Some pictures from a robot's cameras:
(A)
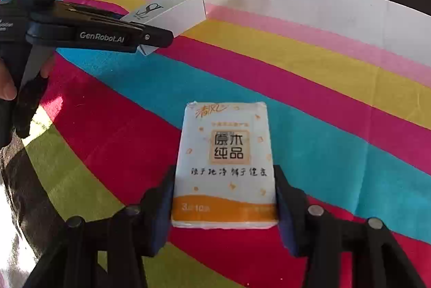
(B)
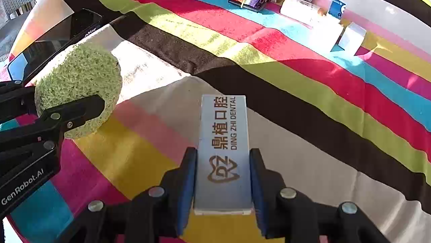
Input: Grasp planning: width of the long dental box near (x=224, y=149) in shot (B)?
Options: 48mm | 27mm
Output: 27mm
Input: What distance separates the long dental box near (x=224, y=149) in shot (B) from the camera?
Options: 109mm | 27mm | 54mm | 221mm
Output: 109mm
